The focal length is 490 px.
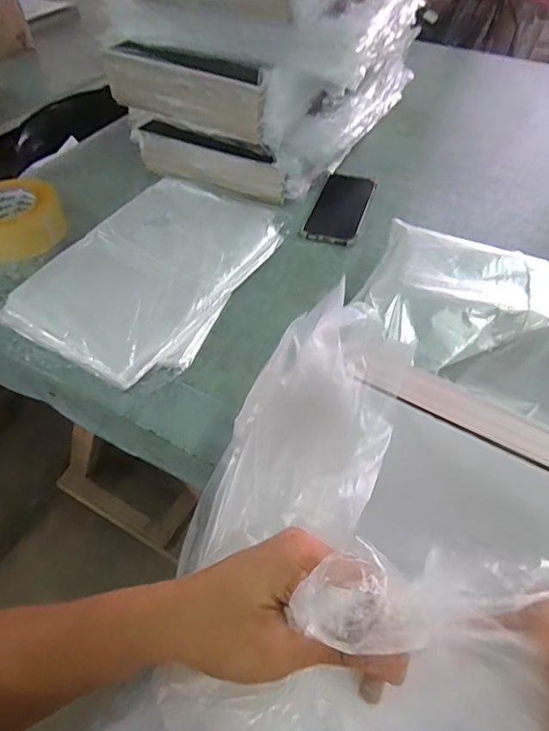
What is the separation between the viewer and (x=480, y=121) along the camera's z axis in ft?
3.343

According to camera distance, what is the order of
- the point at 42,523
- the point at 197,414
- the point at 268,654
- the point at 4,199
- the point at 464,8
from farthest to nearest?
the point at 464,8, the point at 42,523, the point at 4,199, the point at 197,414, the point at 268,654

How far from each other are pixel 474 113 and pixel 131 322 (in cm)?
91.8

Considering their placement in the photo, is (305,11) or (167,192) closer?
(305,11)

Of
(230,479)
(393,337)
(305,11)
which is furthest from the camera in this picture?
(305,11)

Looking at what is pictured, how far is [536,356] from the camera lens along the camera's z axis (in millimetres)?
460

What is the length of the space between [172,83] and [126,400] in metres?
0.447

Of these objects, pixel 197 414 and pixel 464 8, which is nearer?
pixel 197 414

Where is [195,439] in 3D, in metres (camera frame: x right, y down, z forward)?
(-0.082, 0.077, 0.505)

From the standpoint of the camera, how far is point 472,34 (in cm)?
170.0

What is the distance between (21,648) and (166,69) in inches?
26.40

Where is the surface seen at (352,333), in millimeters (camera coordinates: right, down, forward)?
(52, -21, 322)

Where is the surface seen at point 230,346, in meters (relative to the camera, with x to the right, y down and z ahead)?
(-0.053, -0.023, 0.582)

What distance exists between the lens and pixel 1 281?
2.205 ft

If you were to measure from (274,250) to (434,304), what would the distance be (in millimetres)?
291

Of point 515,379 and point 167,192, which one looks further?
point 167,192

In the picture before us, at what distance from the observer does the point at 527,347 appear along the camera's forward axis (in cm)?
45.8

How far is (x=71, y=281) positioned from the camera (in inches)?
24.16

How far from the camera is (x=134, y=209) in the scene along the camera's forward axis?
0.727 metres

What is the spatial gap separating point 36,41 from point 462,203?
1.879m

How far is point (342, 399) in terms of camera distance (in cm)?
30.4

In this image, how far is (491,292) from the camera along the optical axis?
45.7cm

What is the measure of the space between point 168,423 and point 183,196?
1.265 feet
